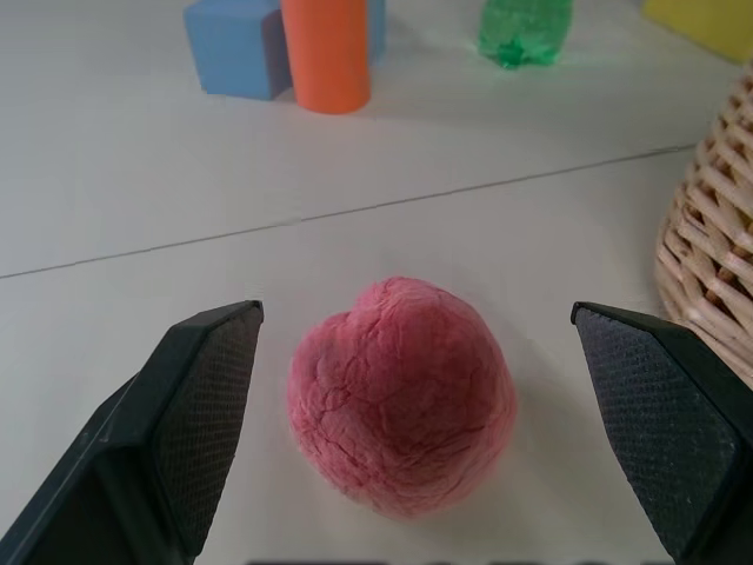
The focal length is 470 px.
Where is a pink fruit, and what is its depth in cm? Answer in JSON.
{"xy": [404, 394], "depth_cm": 10.9}
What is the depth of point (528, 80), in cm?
32.4
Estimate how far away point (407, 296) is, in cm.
12.1
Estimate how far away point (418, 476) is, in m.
0.110
